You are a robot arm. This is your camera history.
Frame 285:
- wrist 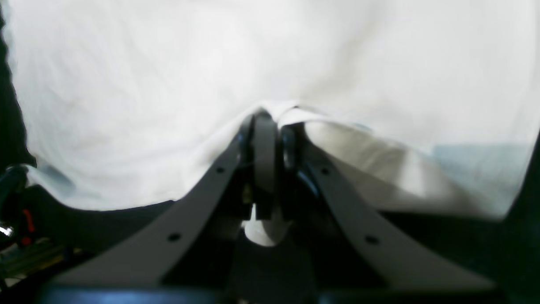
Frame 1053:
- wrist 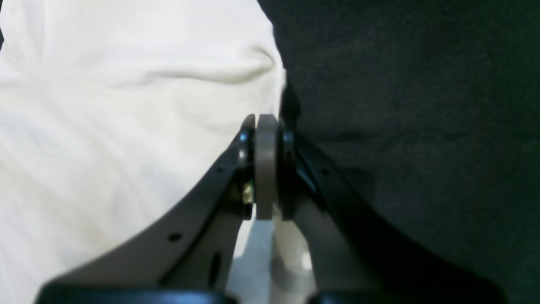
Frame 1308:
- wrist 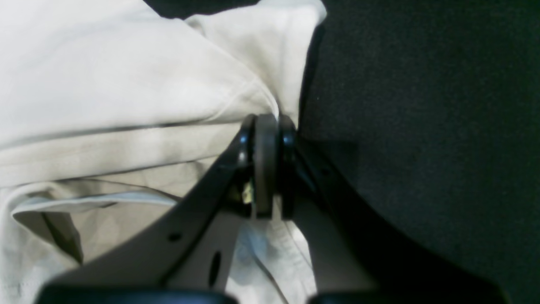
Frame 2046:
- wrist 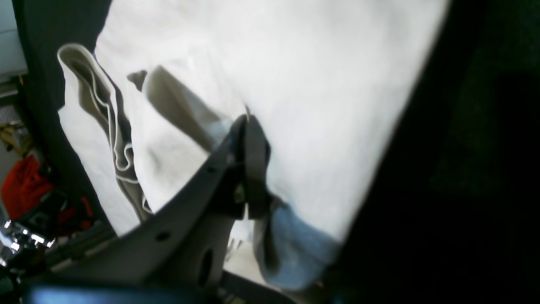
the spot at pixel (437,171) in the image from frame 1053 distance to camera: 14 cm
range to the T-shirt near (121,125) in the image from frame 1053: 16 cm
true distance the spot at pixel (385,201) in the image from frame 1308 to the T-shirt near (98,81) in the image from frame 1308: 17 cm
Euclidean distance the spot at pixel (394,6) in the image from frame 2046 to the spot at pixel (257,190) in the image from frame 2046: 7 cm
